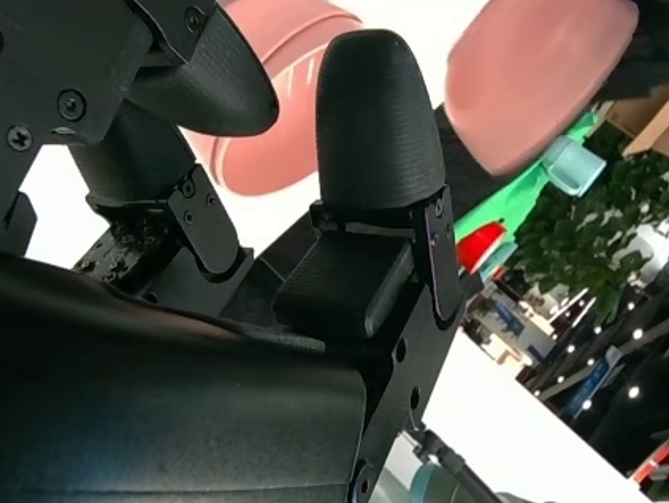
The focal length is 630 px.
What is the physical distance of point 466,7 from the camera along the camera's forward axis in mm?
596

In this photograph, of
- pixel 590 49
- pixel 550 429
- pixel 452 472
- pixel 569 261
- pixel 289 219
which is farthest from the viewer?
pixel 569 261

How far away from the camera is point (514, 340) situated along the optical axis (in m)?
5.027

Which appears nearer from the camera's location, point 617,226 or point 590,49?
point 590,49

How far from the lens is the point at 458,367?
234.3 cm

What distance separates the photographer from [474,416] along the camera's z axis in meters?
2.271

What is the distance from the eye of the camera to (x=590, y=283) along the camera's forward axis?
12.570 ft

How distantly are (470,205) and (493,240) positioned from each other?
8.9 centimetres

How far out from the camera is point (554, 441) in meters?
2.214

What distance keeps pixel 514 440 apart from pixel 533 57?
2156 mm

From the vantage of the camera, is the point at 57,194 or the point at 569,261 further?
the point at 569,261

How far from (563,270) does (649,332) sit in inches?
63.44

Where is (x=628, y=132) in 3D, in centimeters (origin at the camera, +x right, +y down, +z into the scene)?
(95.9, -38.7, 194.8)

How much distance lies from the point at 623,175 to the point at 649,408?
2.046 metres

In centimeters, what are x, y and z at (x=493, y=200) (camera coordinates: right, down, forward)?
(25.3, -8.1, 97.5)

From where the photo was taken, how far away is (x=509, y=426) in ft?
7.393

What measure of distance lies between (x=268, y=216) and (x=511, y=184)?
0.535m

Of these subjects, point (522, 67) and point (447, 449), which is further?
point (447, 449)

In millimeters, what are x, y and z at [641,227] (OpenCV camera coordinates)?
(2044, -156, 4008)

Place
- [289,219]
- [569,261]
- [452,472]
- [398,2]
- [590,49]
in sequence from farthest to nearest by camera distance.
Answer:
1. [569,261]
2. [452,472]
3. [289,219]
4. [398,2]
5. [590,49]

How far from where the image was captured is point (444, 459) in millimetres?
875

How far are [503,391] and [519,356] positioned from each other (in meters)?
2.854

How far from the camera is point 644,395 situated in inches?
187.91
